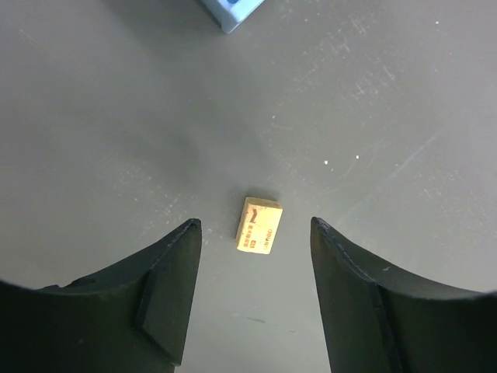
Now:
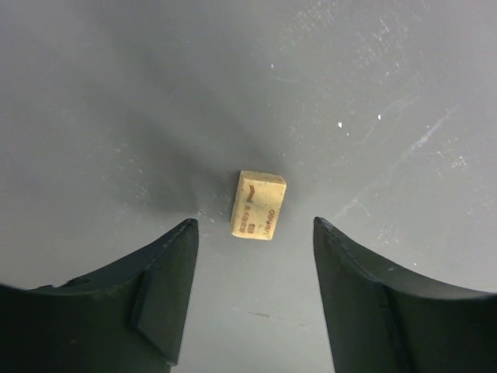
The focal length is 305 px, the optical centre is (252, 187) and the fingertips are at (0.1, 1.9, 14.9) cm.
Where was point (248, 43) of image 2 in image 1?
[255, 100]
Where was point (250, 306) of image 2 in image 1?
[249, 312]
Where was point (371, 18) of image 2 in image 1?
[349, 83]
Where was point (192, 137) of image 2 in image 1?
[208, 170]
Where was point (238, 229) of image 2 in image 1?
[242, 244]
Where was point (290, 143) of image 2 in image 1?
[286, 176]
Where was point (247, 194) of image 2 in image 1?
[250, 216]
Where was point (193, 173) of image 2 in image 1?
[207, 198]
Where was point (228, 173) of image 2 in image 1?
[235, 199]
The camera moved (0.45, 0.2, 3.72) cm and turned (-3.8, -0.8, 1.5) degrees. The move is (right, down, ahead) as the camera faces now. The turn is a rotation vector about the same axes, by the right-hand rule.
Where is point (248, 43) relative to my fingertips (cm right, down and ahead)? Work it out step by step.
Match in image 1: (255, 100)
Lens distortion: small
Without the rotation = (255, 100) rotated by (3.8, 0.8, -1.5) degrees = (257, 78)
Disparity in y = 78 - 43 = 35 px
Pixels from centre = 78 - 187 = -109 px
Depth = (focal length × move down - pixels from centre × move ahead) / disparity = (305 × 0.2 - (-109) × 3.72) / 35 = (61 - (-405.48)) / 35 = 466.48 / 35 = 13.3 cm
Right of the camera = (x - centre x) × depth / focal length = (248 - 252) × 13.3 / 305 = -0.2 cm
Down from the camera = (y - centre y) × depth / focal length = (43 - 187) × 13.3 / 305 = -6.3 cm
Offset = (right, down, depth) - fingertips = (-0.2, -6.3, 13.3) - (0.1, 1.9, 14.9) = (-0.3, -8.2, -1.6) cm
If I closed now, would that point be between the fingertips? no
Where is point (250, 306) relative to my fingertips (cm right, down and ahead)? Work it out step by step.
Match in image 1: (249, 312)
Lens distortion: small
Without the rotation = (249, 312) rotated by (3.8, 0.8, -1.5) degrees = (256, 289)
Disparity in y = 289 - 306 = -17 px
Pixels from centre = 289 - 187 = 102 px
Depth = (focal length × move down - pixels from centre × move ahead) / disparity = (305 × 0.2 - 102 × 3.72) / (-17) = (61 - 379.44) / (-17) = -318.44 / (-17) = 18.7 cm
Right of the camera = (x - centre x) × depth / focal length = (250 - 252) × 18.7 / 305 = -0.1 cm
Down from the camera = (y - centre y) × depth / focal length = (306 - 187) × 18.7 / 305 = 7.3 cm
Offset = (right, down, depth) - fingertips = (-0.1, 7.3, 18.7) - (0.1, 1.9, 14.9) = (-0.2, 5.4, 3.8) cm
If I closed now, would that point be between the fingertips? no
